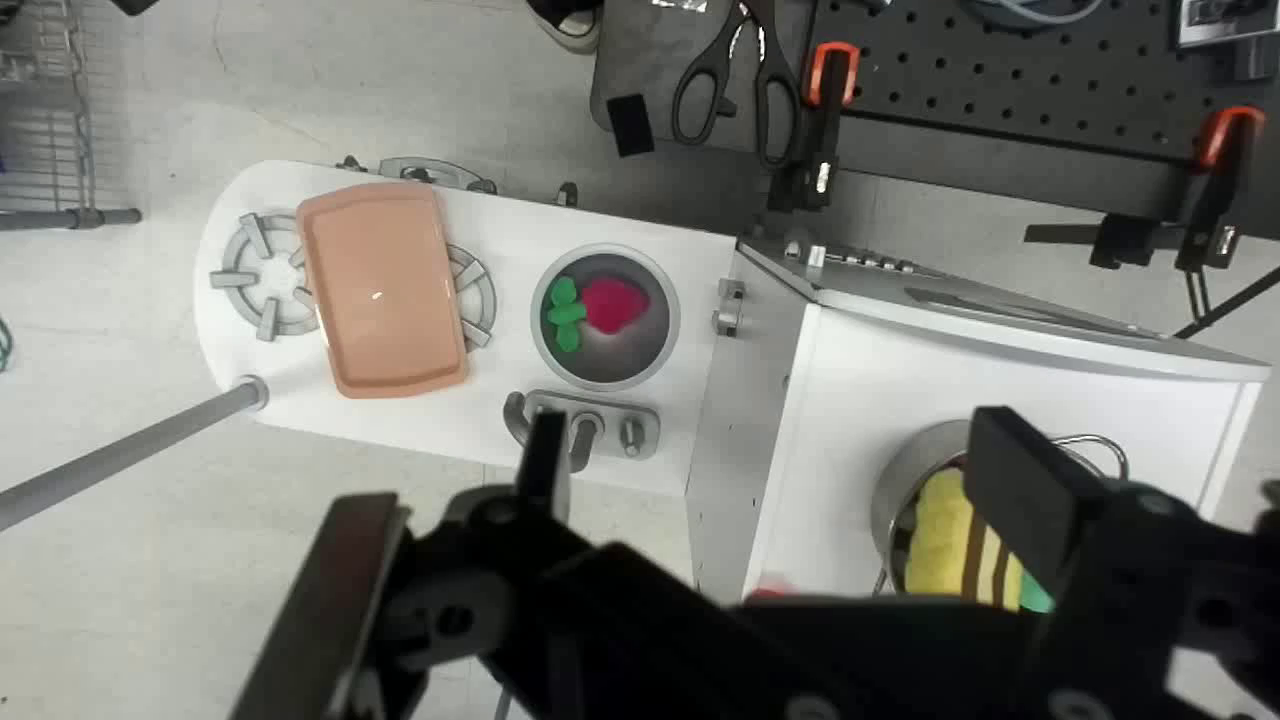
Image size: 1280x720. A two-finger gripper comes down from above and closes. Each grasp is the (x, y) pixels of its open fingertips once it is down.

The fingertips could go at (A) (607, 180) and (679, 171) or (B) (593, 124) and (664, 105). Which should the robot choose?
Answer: B

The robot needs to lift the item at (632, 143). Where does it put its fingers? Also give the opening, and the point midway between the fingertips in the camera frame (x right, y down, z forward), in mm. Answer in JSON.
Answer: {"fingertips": [[599, 135], [665, 115]], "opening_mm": 50, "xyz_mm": [-4, -172, 538]}

